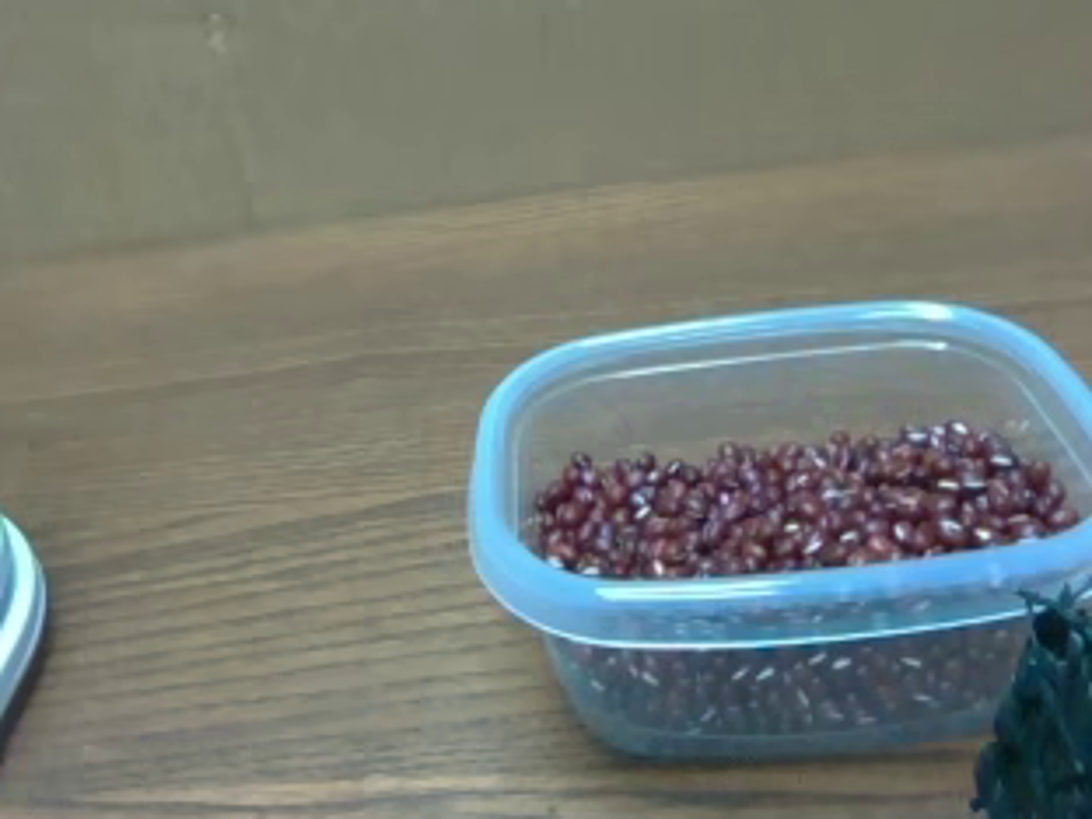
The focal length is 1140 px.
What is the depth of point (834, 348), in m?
0.34
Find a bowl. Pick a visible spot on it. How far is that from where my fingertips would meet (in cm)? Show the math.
Where the fingertips would meet: at (463, 663), depth ≈ 9.5 cm
Bowl: at (838, 659), depth ≈ 25.7 cm
Ahead = object depth − fingertip depth = 25.7 − 9.5 = 16.2 cm
Right of the fingertips ≈ 8.5 cm
Down from the fingertips ≈ 5.9 cm
Distance = √(ahead² + right² + down²) = √(16.2² + 8.5² + 5.9²) = 19.2 cm
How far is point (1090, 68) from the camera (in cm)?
59.7
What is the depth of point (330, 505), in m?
0.42
